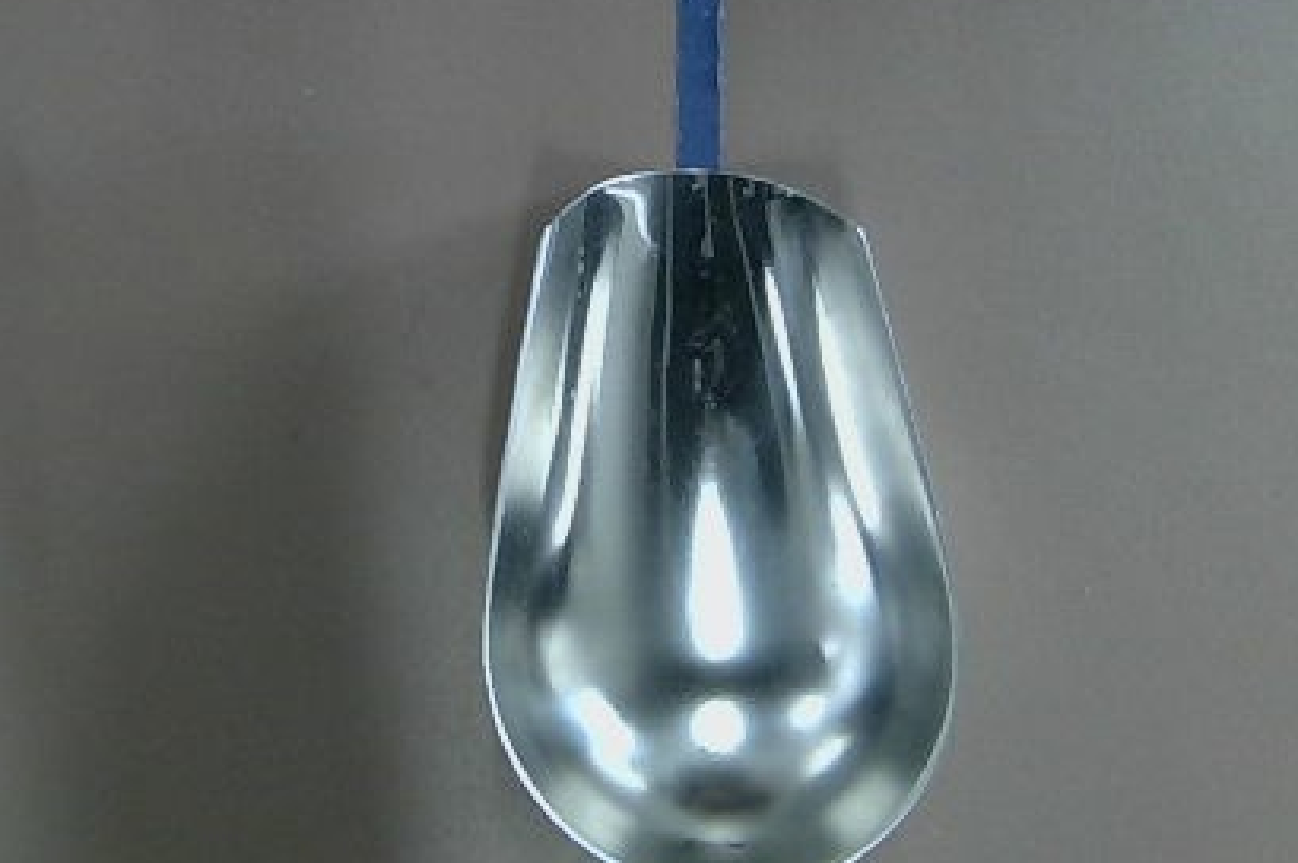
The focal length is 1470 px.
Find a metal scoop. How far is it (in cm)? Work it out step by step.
Location: (715, 588)
Endpoints: (490, 582), (947, 582)
Size in the image = 947 - 490 = 457 px
Real size ≈ 9.9 cm
Depth = focal length · real size / size in the image = 1470 · 9.9 / 457 = 31.8 cm
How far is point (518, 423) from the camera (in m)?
0.33
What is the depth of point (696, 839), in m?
0.31
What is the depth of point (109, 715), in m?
0.35
